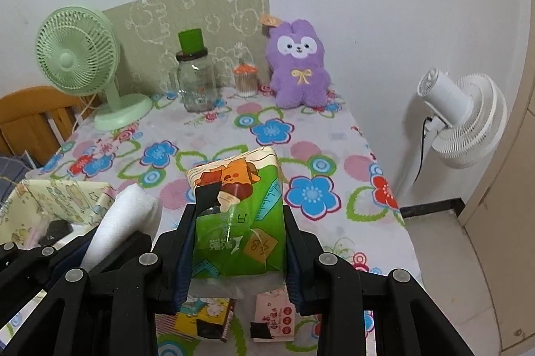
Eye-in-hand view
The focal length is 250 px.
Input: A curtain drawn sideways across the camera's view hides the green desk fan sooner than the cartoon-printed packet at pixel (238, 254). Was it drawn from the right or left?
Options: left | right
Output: left
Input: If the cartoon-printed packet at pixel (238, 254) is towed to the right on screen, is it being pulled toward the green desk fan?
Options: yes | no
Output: no
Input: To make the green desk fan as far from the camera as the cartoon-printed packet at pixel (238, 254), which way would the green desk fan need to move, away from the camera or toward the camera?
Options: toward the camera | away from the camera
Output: toward the camera
